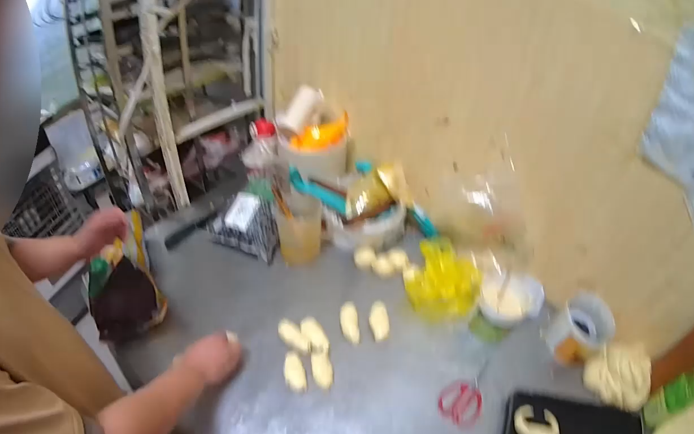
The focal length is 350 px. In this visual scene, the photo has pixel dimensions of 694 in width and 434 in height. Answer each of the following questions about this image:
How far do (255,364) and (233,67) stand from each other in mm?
843

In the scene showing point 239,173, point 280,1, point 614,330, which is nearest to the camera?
point 614,330

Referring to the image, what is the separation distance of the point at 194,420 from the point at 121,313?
1.085ft

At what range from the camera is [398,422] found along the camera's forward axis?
56.8 centimetres

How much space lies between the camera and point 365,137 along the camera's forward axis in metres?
0.967

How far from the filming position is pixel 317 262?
857 millimetres

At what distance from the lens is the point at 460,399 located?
0.600 m

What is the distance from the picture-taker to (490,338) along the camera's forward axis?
27.81 inches

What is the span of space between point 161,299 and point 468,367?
703 millimetres

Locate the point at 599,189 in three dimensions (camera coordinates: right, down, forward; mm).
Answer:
(539, -77, 609)

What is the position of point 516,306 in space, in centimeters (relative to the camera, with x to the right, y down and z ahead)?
(38.3, 19.6, 70.6)

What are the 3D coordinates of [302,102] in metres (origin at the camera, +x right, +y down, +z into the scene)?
(-0.122, -0.314, 0.915)

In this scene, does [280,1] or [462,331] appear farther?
[280,1]

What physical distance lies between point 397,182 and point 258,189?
1.195 feet

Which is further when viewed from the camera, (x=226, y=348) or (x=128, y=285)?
(x=128, y=285)

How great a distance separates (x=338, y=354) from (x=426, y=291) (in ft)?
0.755

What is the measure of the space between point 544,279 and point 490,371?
0.275 m

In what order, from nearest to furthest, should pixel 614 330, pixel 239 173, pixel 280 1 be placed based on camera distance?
pixel 614 330 → pixel 280 1 → pixel 239 173

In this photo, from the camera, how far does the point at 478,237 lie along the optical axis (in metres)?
0.814

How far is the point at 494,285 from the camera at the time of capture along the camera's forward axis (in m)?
0.747

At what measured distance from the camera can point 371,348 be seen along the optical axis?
68.8 cm

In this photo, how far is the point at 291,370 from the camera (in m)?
0.626
